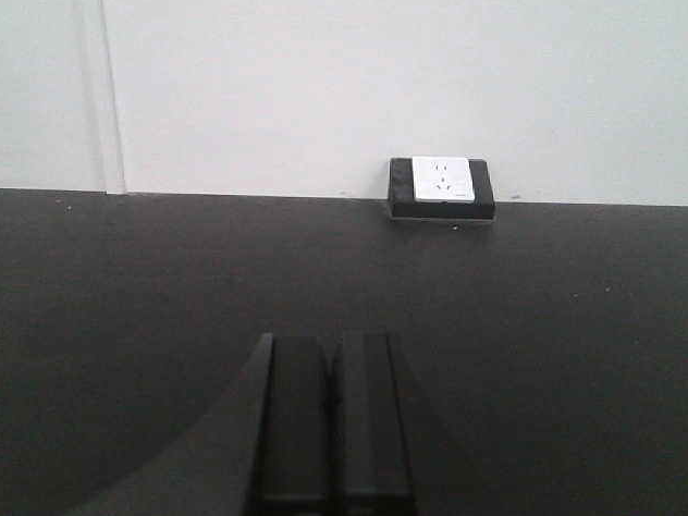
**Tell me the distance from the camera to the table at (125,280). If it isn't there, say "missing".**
Approx. 56.3 cm.

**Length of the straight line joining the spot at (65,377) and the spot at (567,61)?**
Approx. 74.2 cm.

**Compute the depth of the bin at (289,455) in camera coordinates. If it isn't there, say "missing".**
missing

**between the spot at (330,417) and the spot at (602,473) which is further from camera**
The spot at (602,473).

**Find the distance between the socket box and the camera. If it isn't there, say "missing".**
Approx. 77.4 cm.

